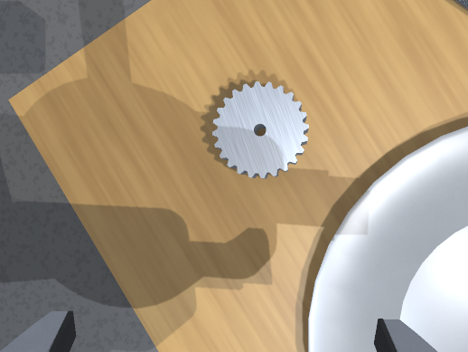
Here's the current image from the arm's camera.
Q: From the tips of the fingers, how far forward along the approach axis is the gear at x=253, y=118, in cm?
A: Around 13 cm
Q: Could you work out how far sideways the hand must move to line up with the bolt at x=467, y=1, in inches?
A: Right 5 in
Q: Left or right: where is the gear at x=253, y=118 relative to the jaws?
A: Right
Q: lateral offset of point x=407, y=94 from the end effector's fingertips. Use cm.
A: Right 10 cm
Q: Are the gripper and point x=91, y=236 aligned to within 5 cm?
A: No
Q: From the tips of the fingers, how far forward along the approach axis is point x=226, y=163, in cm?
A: Around 15 cm
